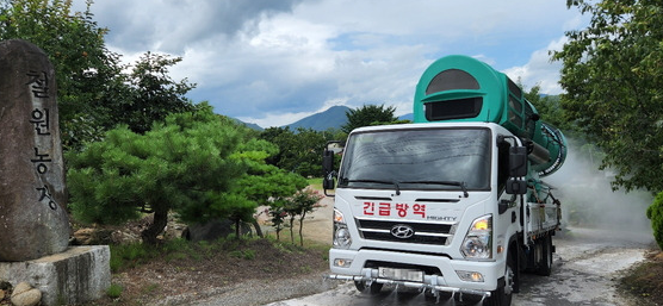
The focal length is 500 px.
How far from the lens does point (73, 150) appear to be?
9269 mm

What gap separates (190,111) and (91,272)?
286 inches

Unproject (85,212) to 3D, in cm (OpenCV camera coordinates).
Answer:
(-388, 94, 802)

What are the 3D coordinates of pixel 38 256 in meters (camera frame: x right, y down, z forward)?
(-3.54, 1.25, 6.18)

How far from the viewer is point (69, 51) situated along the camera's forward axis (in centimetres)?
1041

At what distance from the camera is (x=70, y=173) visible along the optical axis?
785cm

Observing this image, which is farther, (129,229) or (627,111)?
(129,229)

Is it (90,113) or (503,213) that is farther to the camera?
(90,113)

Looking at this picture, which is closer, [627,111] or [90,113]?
[627,111]

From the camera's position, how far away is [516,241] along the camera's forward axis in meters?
6.83

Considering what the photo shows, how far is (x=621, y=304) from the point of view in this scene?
23.4 ft

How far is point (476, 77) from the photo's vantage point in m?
7.36

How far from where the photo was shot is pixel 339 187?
21.1ft

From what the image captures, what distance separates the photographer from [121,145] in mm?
8368

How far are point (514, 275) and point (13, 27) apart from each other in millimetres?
10123

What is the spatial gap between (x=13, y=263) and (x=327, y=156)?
3.99 m

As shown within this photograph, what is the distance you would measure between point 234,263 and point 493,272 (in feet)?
16.6

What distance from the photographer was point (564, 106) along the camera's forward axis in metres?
16.7

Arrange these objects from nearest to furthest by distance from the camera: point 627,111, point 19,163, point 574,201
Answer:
point 19,163 < point 627,111 < point 574,201

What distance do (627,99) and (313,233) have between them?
1047 cm

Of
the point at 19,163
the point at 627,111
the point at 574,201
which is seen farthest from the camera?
the point at 574,201

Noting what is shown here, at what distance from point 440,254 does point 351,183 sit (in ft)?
4.64

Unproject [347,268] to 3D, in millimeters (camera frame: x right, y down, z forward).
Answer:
(200, 1416, 6150)
